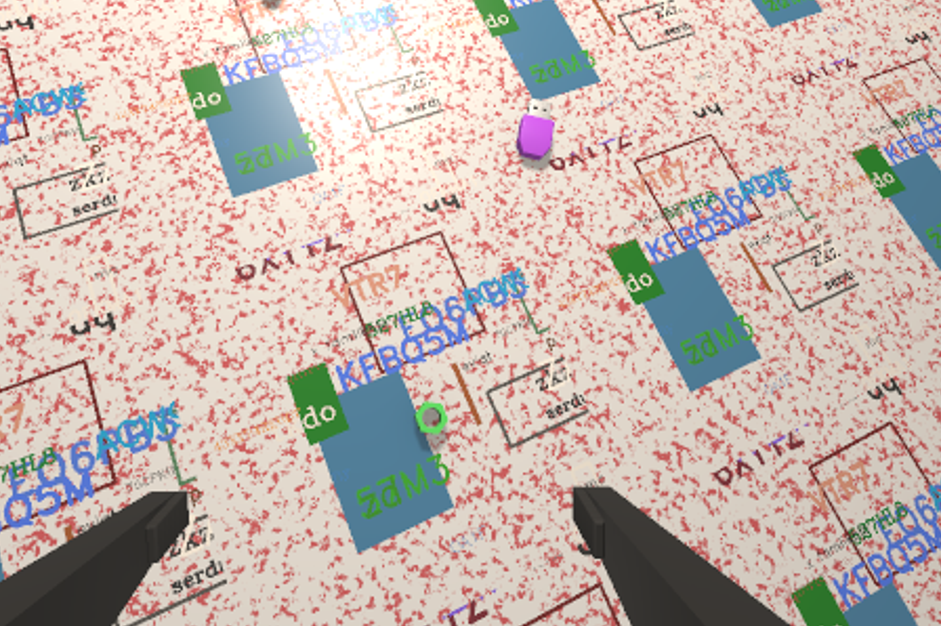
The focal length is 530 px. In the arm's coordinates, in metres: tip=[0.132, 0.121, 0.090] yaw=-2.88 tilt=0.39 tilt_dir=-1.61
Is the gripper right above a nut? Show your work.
Nut: at (442, 416)
Going straight down, the gripper lands at: (367, 469)
Error right in the image ≈ 0.033 m
Error up in the image ≈ 0.021 m
Image right, in the arm's axes = (cos(yaw), sin(yaw)) = (cos(-2.88), sin(-2.88)) = (-0.966, -0.259)
Image up, in the arm's axes = (-sin(yaw), cos(yaw)) = (0.259, -0.966)
Move = error right × image right + error up × image up = 0.033 × (-0.966, -0.259) + 0.021 × (0.259, -0.966) = (-0.026, -0.029) m
New position = tip + move = (0.132, 0.121) + (-0.026, -0.029) = (0.106, 0.092) m
Distance to move = √((-0.026)² + (-0.029)²) = 0.039 m
Lined up (within 0.02 m)? 0.039 ≥ 0.02, so no
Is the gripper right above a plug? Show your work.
Plug: at (536, 131)
Going straight down, the gripper lands at: (367, 469)
Error right in the image ≈ 0.086 m
Error up in the image ≈ 0.166 m
Image right, in the arm's axes = (cos(yaw), sin(yaw)) = (cos(-2.88), sin(-2.88)) = (-0.966, -0.259)
Image up, in the arm's axes = (-sin(yaw), cos(yaw)) = (0.259, -0.966)
Move = error right × image right + error up × image up = 0.086 × (-0.966, -0.259) + 0.166 × (0.259, -0.966) = (-0.040, -0.183) m
New position = tip + move = (0.132, 0.121) + (-0.040, -0.183) = (0.092, -0.062) m
Distance to move = √((-0.040)² + (-0.183)²) = 0.187 m
Lined up (within 0.02 m)? 0.187 ≥ 0.02, so no
